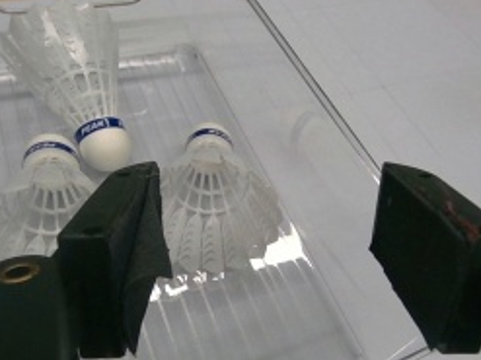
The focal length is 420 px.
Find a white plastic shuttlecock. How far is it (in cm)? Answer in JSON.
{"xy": [222, 211], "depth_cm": 21.4}
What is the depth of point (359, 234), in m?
0.24
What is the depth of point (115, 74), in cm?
22.8
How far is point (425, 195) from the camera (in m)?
0.09
